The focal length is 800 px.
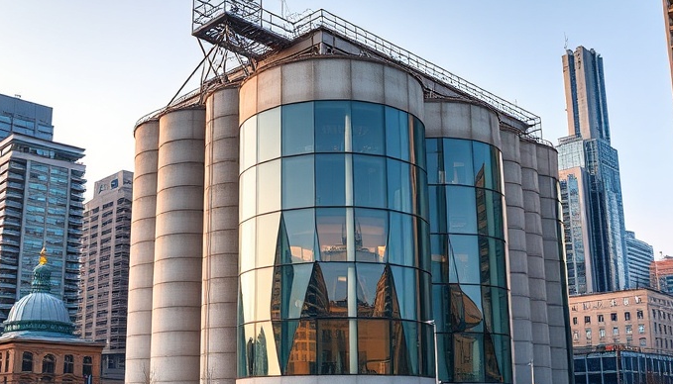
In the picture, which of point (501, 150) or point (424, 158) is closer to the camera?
point (424, 158)

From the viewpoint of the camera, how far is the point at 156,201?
73.2 metres

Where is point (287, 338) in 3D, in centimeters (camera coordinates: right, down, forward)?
(-313, 949, 5107)

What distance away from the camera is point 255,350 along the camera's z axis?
52909 millimetres

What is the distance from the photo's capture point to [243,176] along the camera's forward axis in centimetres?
5714

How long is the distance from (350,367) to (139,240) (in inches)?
1213

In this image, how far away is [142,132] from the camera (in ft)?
248

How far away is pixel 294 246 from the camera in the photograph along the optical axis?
52.2 meters

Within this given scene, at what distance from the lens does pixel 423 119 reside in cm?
6246

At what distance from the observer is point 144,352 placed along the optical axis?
231 feet

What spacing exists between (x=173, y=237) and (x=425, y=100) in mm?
24381

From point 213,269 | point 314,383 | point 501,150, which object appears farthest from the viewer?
point 501,150

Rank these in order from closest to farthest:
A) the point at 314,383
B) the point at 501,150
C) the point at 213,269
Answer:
the point at 314,383 → the point at 213,269 → the point at 501,150

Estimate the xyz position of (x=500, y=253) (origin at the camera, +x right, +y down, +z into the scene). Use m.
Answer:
(13.35, 5.07, 65.41)

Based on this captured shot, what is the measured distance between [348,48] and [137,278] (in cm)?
2813

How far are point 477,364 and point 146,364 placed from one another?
29043 mm

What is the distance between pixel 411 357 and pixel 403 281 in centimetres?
501

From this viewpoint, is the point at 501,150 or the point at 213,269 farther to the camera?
the point at 501,150

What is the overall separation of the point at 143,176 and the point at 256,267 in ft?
84.1

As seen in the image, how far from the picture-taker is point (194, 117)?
70570mm

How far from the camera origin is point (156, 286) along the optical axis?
224ft

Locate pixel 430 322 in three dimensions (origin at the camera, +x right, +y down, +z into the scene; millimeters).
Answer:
(6143, 8510, 52011)
